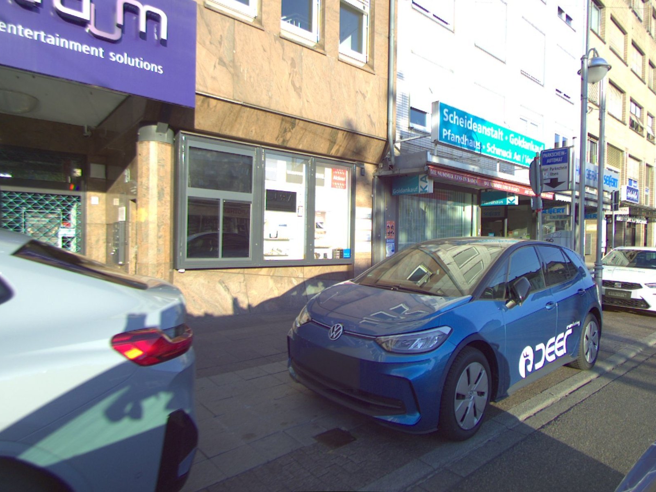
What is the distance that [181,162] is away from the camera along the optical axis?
22.1 feet

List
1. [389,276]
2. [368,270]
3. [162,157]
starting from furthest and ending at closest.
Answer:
[162,157] > [368,270] > [389,276]

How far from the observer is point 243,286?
25.3 ft

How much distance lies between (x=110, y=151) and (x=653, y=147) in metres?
30.3

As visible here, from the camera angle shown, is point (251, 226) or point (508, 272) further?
point (251, 226)

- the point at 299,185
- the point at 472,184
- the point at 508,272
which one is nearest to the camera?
the point at 508,272

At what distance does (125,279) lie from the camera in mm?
1912

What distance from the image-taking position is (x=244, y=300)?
25.0 ft

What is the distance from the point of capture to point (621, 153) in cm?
2165

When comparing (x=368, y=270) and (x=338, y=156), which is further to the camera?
(x=338, y=156)

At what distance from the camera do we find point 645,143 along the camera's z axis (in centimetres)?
2404

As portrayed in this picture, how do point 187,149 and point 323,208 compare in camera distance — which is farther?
point 323,208

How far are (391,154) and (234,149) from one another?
3.56m

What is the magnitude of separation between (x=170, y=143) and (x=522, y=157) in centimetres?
913

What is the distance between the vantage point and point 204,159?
704 centimetres

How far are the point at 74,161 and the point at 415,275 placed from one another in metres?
8.21

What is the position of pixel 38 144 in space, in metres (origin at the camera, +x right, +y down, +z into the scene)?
(-6.09, -2.06, 8.69)

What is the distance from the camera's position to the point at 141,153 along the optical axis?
6.46 metres

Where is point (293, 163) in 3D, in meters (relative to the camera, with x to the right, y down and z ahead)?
(-0.69, -1.62, 8.33)

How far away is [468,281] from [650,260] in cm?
1030

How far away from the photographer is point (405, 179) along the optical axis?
9.49 meters

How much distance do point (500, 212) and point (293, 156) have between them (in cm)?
1092

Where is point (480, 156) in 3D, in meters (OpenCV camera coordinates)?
(4.69, -2.66, 12.37)
